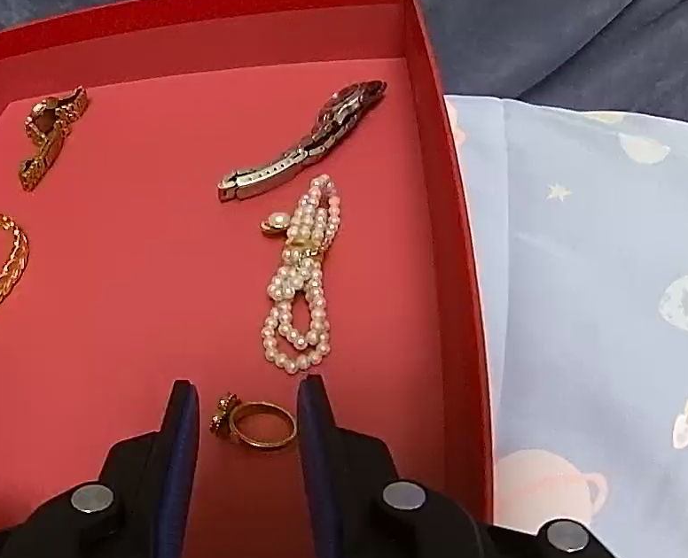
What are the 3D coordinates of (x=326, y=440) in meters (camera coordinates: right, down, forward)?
(-0.003, 0.030, 0.100)

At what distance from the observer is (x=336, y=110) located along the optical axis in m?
0.221

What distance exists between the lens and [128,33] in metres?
0.243

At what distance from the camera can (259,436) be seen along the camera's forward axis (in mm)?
153

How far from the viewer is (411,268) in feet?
0.605

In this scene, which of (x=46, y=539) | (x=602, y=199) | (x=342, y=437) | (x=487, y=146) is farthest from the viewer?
(x=487, y=146)

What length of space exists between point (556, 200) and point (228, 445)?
0.474ft

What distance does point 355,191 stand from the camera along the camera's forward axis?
0.207 meters

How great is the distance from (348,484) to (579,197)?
0.154m

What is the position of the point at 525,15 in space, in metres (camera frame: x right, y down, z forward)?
(0.227, -0.303, 0.570)

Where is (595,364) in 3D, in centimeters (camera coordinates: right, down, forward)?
(7.9, 2.7, 15.7)

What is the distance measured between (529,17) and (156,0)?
49.4 centimetres

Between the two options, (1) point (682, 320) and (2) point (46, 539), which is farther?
(1) point (682, 320)

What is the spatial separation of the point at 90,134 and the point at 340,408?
0.608ft

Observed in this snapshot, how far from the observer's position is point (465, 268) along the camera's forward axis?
131 mm

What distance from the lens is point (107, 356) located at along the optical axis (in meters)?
0.171

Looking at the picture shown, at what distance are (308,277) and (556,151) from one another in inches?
4.62

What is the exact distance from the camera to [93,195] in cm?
21.7

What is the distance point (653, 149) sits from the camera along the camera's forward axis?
0.206 meters

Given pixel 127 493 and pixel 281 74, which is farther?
pixel 281 74

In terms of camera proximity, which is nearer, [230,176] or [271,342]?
[271,342]

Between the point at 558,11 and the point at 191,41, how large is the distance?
1.629 ft

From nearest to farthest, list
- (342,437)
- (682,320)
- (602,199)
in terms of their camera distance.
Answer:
1. (342,437)
2. (682,320)
3. (602,199)
